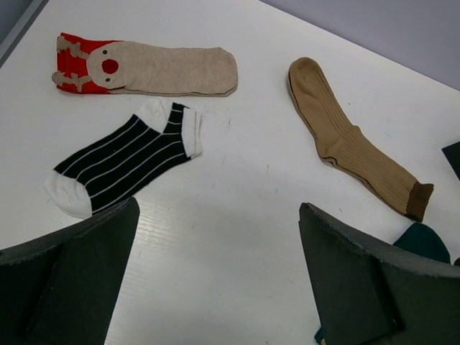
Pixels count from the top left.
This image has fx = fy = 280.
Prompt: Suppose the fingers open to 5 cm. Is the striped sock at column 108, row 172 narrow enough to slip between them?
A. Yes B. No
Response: B

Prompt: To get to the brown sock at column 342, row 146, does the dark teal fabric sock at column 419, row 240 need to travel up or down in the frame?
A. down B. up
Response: B

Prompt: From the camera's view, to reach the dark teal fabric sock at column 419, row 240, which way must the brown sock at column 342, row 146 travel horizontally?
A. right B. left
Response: A

